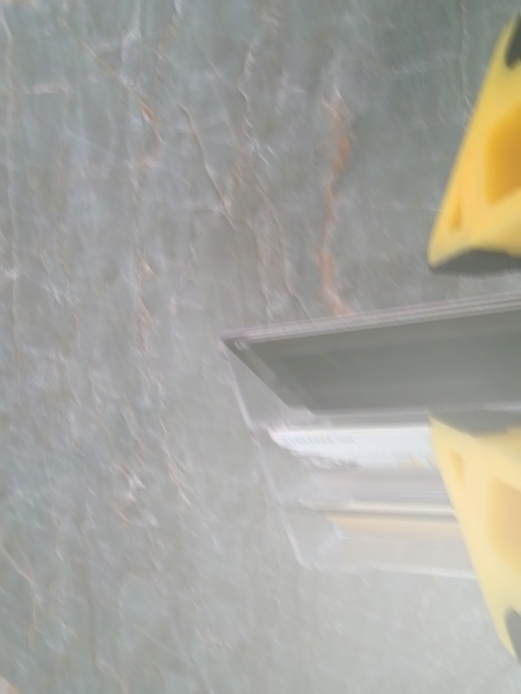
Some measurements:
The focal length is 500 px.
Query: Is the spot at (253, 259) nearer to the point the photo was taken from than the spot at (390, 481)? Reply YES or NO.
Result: NO
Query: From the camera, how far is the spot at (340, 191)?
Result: The depth is 191 millimeters.
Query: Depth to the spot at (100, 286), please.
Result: Roughly 256 millimeters.
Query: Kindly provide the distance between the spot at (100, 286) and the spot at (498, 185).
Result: approx 221 millimeters
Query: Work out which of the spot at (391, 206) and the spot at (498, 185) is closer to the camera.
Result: the spot at (498, 185)
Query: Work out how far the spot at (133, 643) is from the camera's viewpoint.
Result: Depth: 340 millimeters.
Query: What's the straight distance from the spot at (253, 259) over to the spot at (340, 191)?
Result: Roughly 47 millimeters.
